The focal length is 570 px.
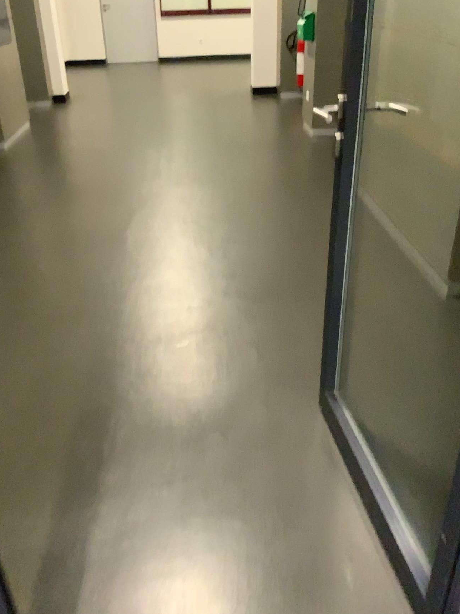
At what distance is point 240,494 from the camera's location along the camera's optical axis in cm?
175

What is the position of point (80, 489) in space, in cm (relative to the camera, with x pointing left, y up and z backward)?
(47, -56, -179)

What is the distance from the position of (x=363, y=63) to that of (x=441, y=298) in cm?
71

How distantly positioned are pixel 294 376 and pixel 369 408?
1.05 feet

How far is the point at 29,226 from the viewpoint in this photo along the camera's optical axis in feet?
12.1

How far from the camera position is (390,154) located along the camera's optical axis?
3.21 meters

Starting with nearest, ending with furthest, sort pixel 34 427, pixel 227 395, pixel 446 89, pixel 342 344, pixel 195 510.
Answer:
pixel 195 510
pixel 342 344
pixel 34 427
pixel 227 395
pixel 446 89

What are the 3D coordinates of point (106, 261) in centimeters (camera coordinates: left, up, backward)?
(69, 26, -320)

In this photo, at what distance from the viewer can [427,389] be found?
205 cm

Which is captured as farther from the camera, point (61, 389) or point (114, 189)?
point (114, 189)

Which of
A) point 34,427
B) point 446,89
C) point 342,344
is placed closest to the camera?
point 342,344

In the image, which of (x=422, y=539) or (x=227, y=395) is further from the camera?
(x=227, y=395)

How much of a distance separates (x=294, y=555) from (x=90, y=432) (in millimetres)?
824

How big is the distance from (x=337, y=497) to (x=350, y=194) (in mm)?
899

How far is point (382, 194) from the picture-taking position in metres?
3.26

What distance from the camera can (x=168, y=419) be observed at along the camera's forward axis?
206 centimetres

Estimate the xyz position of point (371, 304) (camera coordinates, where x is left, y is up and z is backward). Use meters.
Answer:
(-0.48, 0.01, -1.95)

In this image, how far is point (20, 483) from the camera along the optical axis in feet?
5.96

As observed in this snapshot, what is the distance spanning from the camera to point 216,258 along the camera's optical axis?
3.21m

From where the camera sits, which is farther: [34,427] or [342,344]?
[34,427]

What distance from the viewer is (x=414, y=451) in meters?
1.89

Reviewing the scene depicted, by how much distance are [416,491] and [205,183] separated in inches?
123

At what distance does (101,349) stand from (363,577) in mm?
1406
